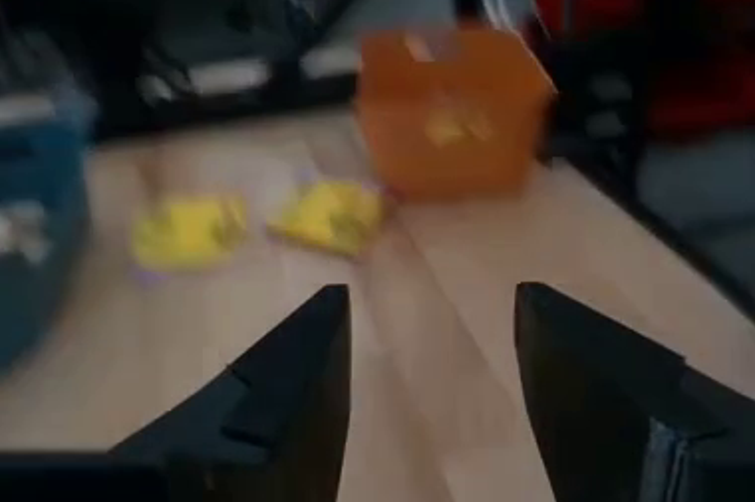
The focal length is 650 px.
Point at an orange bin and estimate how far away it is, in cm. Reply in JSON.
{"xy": [455, 90], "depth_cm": 62.4}
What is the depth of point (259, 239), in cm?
45.9
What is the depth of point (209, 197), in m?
0.516
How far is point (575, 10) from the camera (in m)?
1.458
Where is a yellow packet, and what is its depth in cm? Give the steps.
Location: (332, 217)
Opposite edges: (292, 204), (379, 225)
Apparent span = sqrt((379 - 292)**2 + (225 - 204)**2) = 89 px
Real span ~ 6.7 cm
Distance from the camera = focal length * real span / apparent span = 650 * 6.7 / 89 = 48.9 cm
